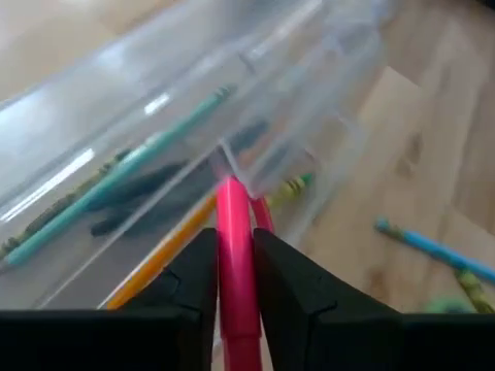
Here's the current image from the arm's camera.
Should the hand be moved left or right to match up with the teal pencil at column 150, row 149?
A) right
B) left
B
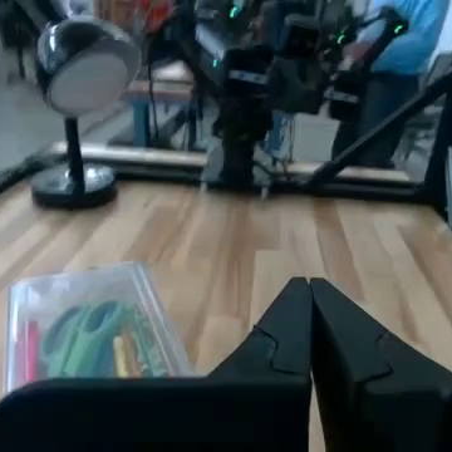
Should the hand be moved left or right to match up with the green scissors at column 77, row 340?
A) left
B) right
A
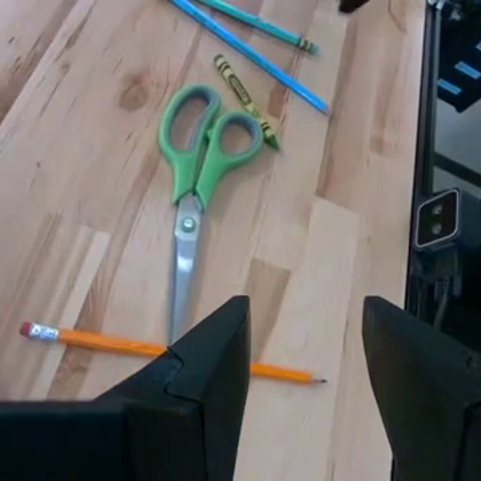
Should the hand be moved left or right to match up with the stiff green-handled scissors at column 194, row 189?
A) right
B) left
B
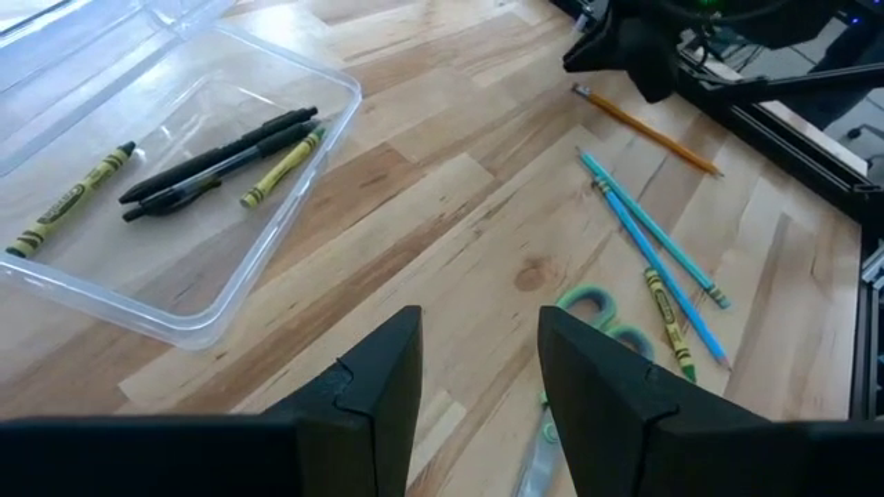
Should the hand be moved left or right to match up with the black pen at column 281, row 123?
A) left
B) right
A
